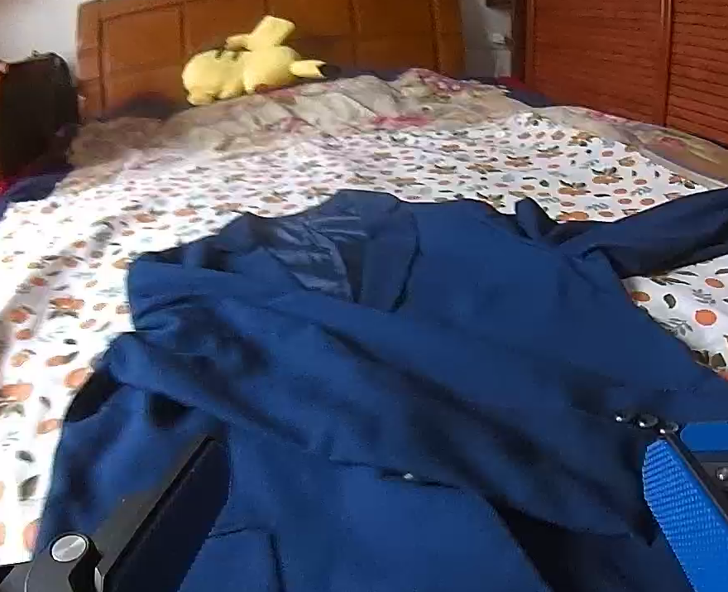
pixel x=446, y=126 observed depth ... 1.160 m
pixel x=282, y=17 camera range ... 1.689 m
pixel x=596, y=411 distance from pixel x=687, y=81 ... 1.024 m
